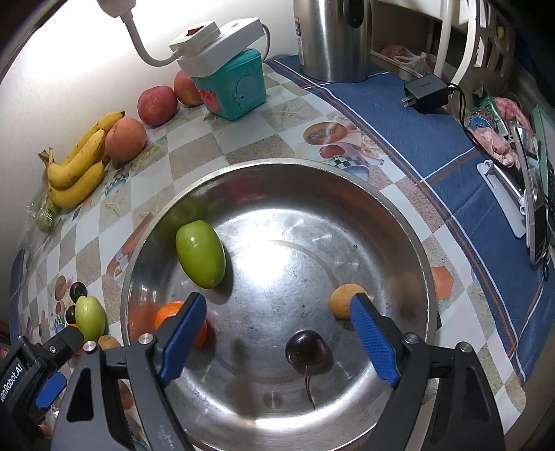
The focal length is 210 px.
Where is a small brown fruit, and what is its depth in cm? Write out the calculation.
Location: (342, 300)
Edge pixels: (333, 315), (357, 284)
Apparent span = sqrt((357 - 333)^2 + (315 - 284)^2) = 39 px
True span ≈ 2.6 cm
Depth = focal length * true span / apparent span = 210 * 2.6 / 39 = 14.0 cm
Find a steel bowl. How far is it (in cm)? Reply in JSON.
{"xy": [398, 222], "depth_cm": 13.0}
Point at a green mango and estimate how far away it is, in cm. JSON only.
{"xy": [199, 253], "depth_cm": 14.3}
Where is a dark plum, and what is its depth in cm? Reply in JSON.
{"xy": [307, 347], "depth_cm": 12.0}
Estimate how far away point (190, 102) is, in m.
0.276
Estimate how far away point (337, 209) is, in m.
0.164
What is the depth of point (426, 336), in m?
0.097
